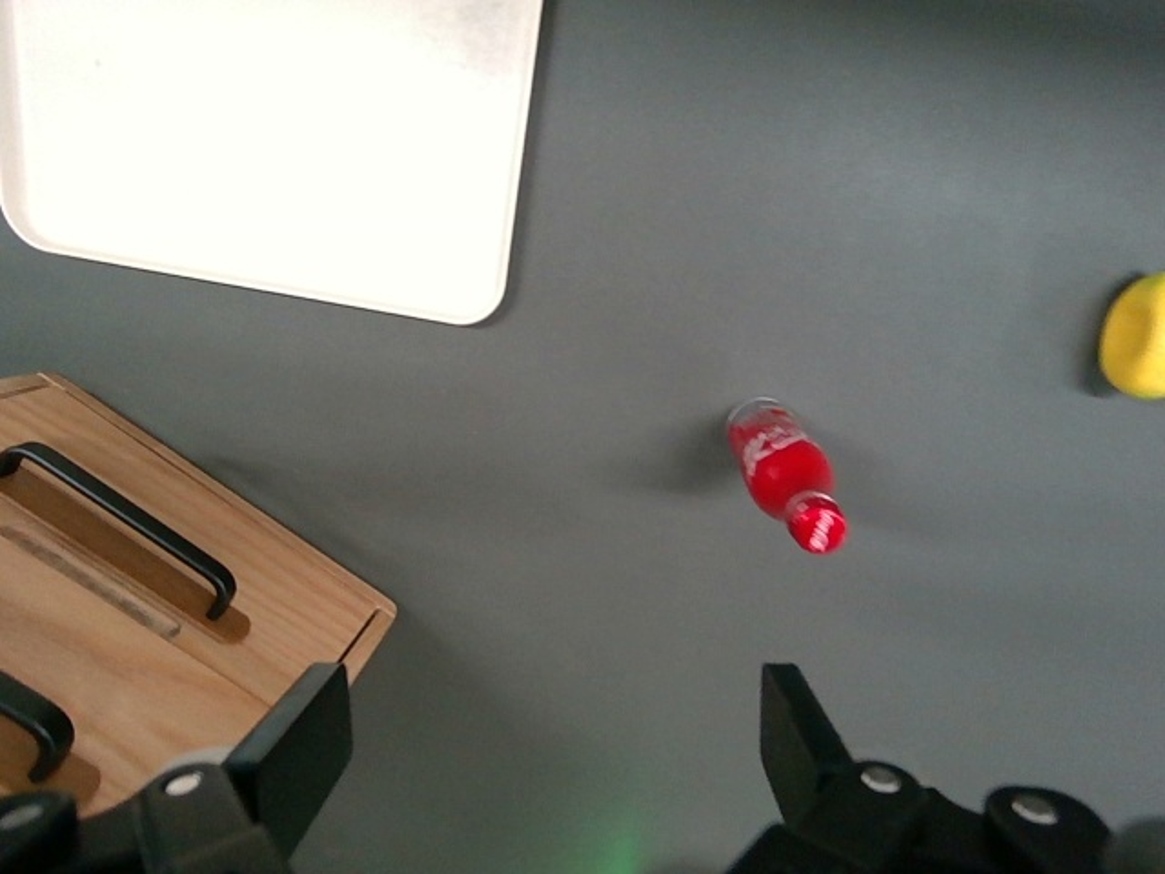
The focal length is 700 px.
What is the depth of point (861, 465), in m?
0.54
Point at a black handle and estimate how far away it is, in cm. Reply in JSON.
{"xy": [22, 701], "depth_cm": 31.3}
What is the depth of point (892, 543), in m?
0.56
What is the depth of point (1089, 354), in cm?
50.8
